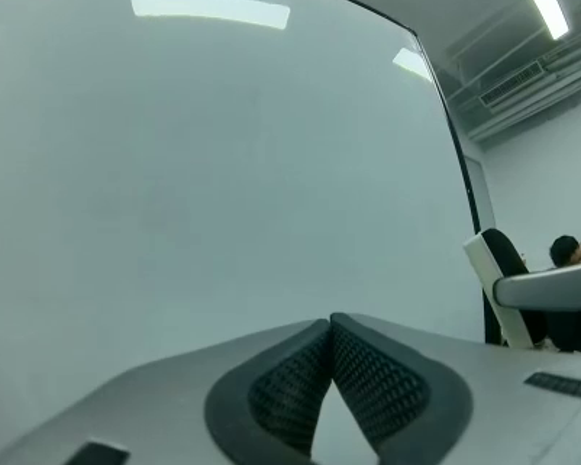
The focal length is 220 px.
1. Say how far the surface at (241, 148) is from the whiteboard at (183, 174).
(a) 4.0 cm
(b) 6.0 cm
b
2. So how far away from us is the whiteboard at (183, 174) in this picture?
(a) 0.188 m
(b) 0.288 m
a
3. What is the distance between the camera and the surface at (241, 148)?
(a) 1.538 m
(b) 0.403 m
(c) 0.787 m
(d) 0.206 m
d
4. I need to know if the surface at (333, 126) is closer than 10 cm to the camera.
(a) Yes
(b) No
b
